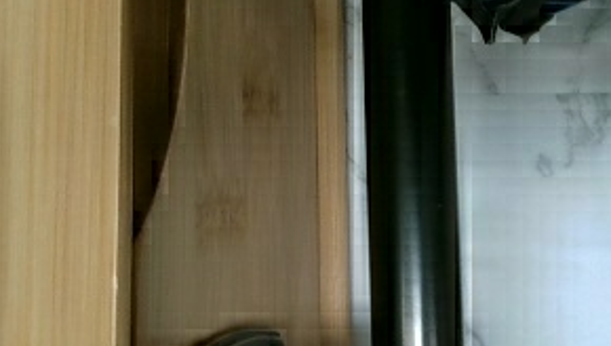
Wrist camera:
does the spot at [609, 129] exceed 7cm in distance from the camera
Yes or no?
yes
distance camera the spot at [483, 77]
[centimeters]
About 19.5cm.
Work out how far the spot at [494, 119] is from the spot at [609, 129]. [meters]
Estimated: 0.033m.
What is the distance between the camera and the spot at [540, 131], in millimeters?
The depth is 186mm.
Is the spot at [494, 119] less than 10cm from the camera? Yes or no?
no
